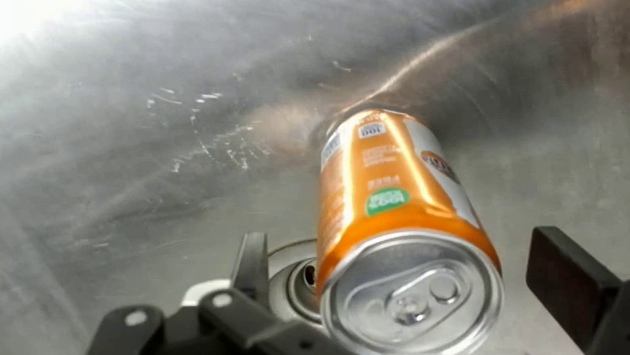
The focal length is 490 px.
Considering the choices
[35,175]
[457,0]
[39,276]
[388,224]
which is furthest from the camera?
[39,276]

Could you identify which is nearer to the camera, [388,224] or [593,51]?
[388,224]

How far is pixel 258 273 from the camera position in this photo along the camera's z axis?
132 millimetres

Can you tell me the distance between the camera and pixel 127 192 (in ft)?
0.815

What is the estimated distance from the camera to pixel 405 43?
0.712 feet

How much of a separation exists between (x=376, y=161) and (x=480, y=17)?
8.9cm

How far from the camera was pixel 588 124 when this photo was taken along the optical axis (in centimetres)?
22.8

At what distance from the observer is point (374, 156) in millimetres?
175

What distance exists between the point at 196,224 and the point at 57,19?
0.375 feet

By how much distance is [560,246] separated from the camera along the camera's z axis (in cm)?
14.3

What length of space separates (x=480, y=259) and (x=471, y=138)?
0.355 feet

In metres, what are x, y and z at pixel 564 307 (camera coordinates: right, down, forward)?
(0.071, 0.037, 0.139)

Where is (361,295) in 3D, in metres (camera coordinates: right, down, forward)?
(0.014, 0.035, 0.143)

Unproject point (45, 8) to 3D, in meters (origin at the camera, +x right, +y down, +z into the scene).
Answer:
(-0.116, -0.073, 0.211)

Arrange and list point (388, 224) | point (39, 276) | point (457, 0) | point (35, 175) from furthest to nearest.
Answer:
1. point (39, 276)
2. point (35, 175)
3. point (457, 0)
4. point (388, 224)

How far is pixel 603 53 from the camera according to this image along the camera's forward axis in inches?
8.44

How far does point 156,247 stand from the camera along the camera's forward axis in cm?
26.3

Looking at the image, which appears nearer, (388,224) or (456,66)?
(388,224)

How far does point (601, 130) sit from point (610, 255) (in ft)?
0.231

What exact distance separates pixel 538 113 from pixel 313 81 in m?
0.104

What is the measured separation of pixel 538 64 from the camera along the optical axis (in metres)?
0.218

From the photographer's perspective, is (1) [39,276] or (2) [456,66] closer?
(2) [456,66]

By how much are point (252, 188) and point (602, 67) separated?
16.9cm
